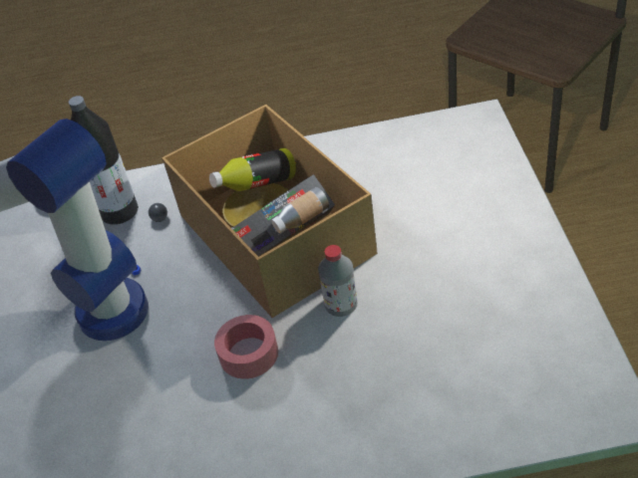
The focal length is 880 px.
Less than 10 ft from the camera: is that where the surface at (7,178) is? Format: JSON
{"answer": true}

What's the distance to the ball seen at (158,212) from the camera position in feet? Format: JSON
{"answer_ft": 6.3}

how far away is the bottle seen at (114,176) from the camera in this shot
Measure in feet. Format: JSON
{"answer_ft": 6.2}

